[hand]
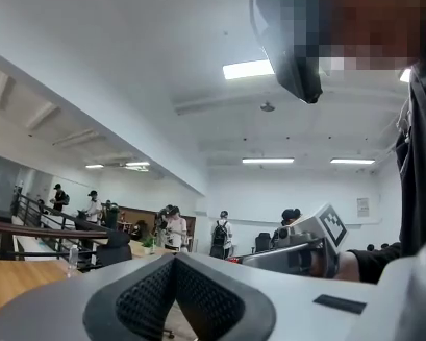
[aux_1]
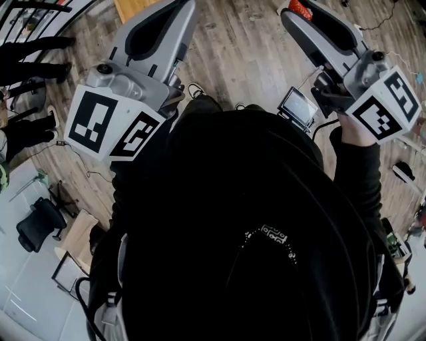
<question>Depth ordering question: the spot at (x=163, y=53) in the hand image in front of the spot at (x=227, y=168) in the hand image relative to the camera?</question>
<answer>Yes</answer>
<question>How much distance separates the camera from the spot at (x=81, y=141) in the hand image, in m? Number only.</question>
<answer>3.30</answer>
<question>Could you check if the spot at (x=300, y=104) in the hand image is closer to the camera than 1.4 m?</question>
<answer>No</answer>
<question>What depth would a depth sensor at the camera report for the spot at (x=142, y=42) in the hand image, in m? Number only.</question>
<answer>1.52</answer>
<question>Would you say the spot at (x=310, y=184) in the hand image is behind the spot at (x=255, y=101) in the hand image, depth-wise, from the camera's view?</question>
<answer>Yes</answer>
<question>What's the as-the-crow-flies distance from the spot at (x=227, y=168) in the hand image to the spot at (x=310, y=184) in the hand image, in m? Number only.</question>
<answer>2.24</answer>
